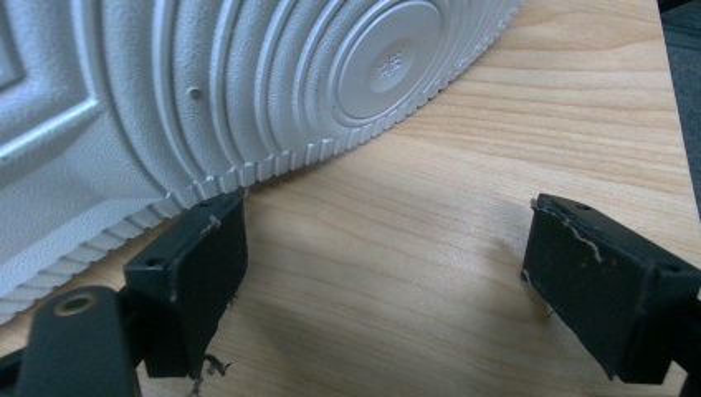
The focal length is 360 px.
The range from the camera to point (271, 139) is 8.9 centimetres.
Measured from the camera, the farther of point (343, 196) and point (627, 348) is point (343, 196).
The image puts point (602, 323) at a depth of 6.6 centimetres.
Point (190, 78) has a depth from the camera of 6.5 centimetres.
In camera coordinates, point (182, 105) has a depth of 6.7 centimetres.
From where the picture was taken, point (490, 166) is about 11.9 centimetres away.
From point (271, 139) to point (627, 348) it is 8.3 centimetres.
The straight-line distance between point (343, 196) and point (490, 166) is 5.0 centimetres.
